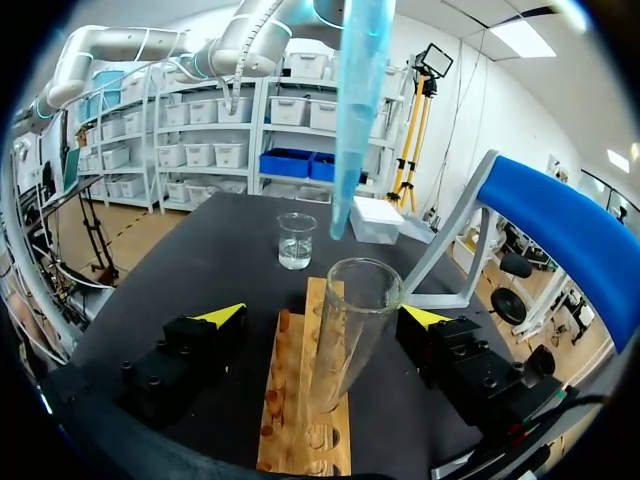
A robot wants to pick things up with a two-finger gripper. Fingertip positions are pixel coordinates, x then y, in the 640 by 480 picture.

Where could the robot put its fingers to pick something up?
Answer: [[270, 234], [319, 238]]

